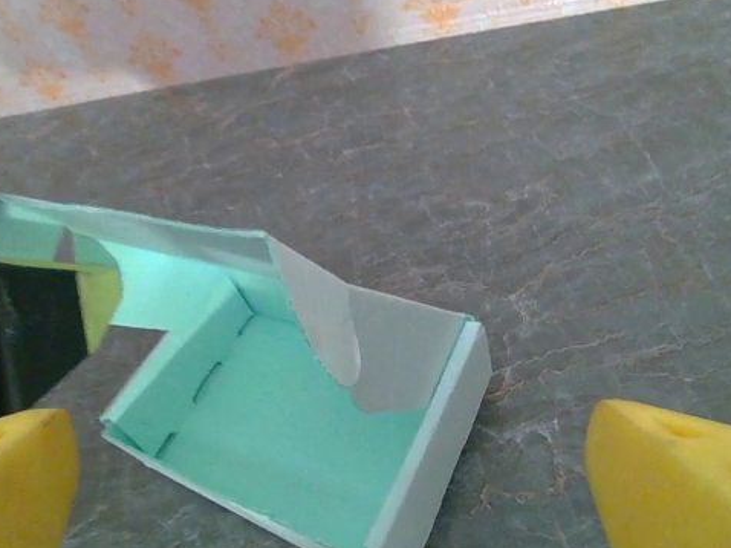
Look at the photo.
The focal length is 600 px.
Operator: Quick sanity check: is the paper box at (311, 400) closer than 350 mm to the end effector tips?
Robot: yes
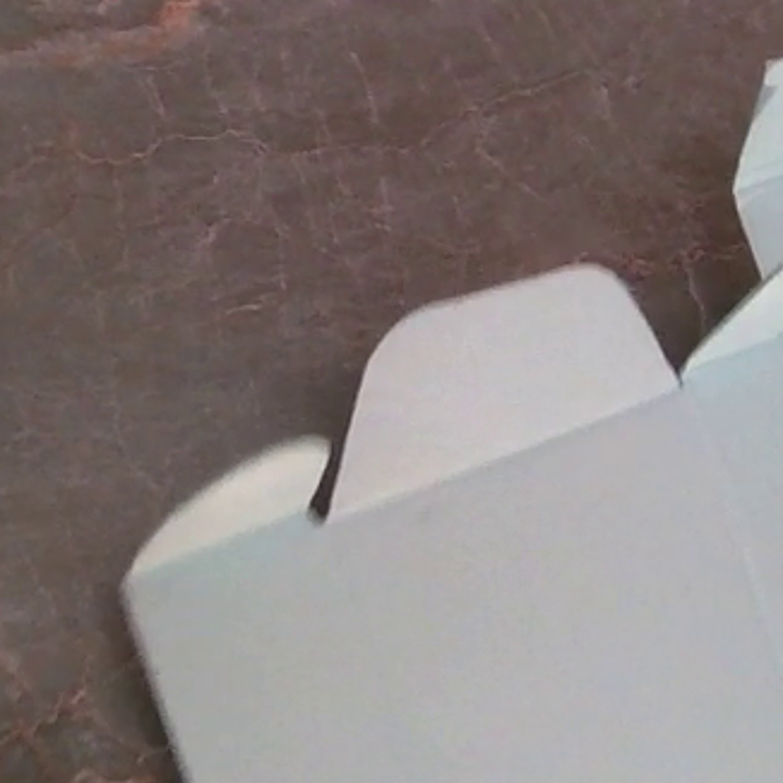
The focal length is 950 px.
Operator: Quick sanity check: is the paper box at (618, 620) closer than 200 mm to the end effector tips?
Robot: yes
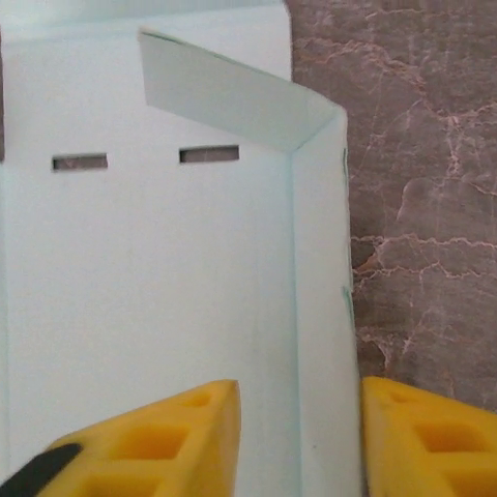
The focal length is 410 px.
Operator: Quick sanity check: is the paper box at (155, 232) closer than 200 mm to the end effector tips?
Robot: yes
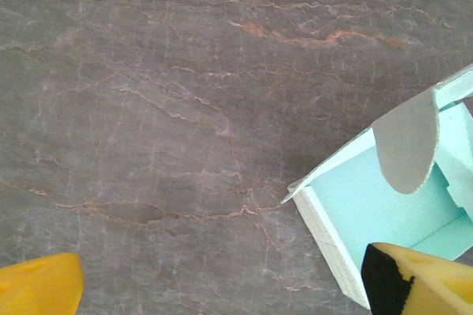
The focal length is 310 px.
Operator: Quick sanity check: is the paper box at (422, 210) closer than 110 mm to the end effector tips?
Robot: no
